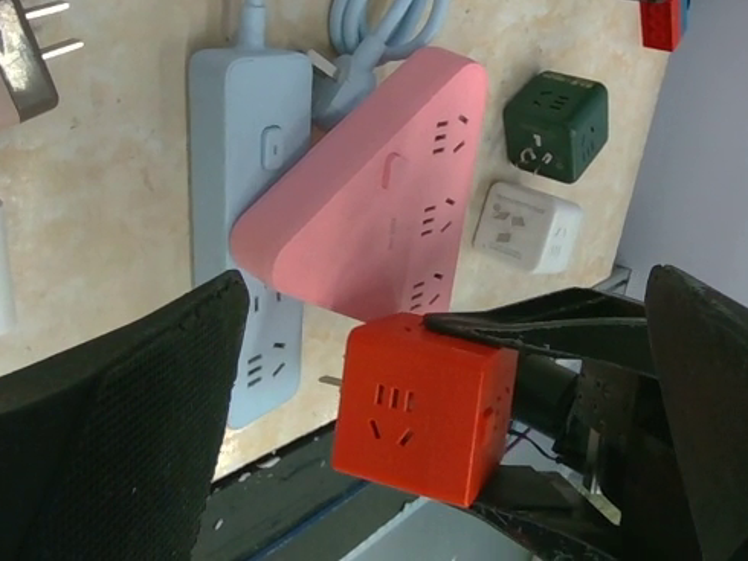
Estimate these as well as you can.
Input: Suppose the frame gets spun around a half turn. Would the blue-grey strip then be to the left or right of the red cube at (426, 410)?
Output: Right.
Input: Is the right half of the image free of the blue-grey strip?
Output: Yes.
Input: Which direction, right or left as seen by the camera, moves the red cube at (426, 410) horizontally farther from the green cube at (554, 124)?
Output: Left.
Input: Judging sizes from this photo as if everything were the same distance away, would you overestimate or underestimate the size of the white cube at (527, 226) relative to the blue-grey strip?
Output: Underestimate.
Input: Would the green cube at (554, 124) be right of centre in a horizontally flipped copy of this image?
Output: No.
